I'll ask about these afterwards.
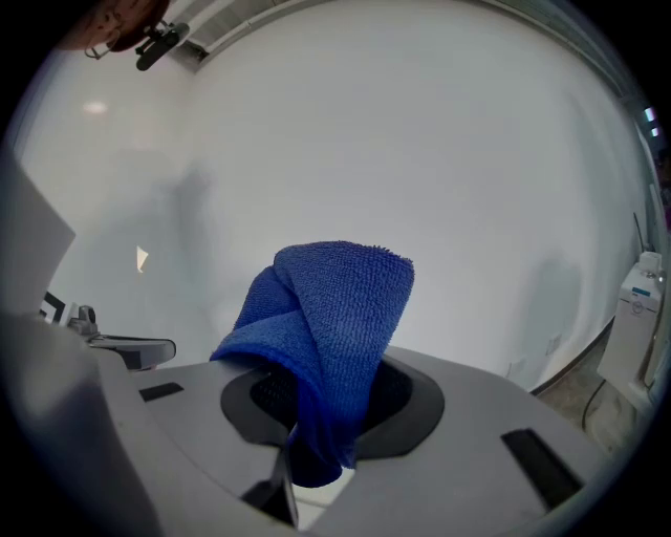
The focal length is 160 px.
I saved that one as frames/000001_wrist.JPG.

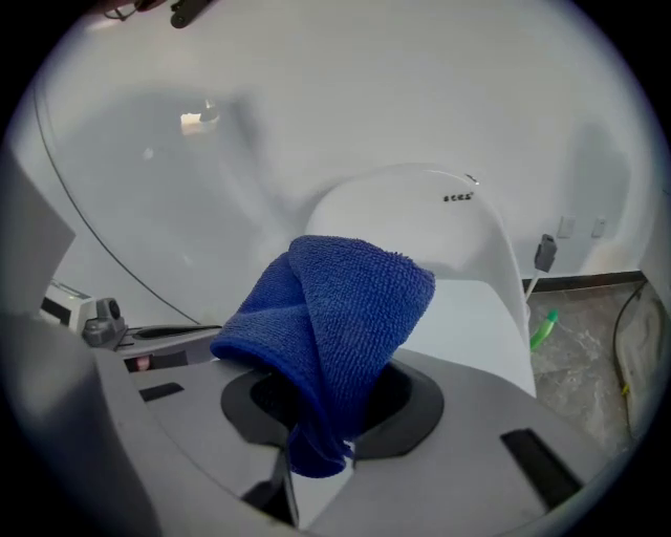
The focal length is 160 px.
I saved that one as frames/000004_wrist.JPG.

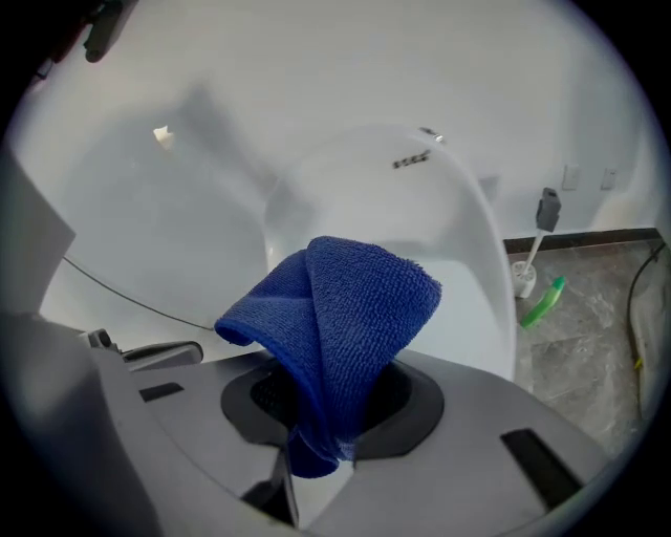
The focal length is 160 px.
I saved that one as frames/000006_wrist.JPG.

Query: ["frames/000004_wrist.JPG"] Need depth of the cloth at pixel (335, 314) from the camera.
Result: 8.0 centimetres, roughly.
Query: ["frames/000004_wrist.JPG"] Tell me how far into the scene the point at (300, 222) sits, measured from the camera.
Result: Close to 75.4 centimetres.
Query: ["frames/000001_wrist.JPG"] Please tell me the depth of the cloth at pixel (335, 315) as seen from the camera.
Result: Estimated at 7.5 centimetres.
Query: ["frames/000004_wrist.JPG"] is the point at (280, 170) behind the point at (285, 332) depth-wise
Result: yep
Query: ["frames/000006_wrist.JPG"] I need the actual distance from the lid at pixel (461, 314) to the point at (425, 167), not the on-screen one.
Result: About 18.2 centimetres apart.
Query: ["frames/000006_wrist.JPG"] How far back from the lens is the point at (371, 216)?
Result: It's about 24.5 centimetres away.
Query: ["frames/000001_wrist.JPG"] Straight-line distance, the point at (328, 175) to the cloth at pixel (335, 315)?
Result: About 41.5 centimetres apart.
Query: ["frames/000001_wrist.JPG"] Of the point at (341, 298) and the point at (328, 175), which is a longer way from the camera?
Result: The point at (328, 175) is farther.
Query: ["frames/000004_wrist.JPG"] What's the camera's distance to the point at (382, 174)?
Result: 25.5 centimetres.
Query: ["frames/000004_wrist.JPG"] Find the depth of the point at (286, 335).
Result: The camera is 7.7 centimetres from the point at (286, 335).
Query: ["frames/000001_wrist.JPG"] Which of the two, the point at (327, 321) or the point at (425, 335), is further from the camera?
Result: It's the point at (425, 335).
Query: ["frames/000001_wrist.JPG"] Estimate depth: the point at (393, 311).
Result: Roughly 7.2 centimetres.
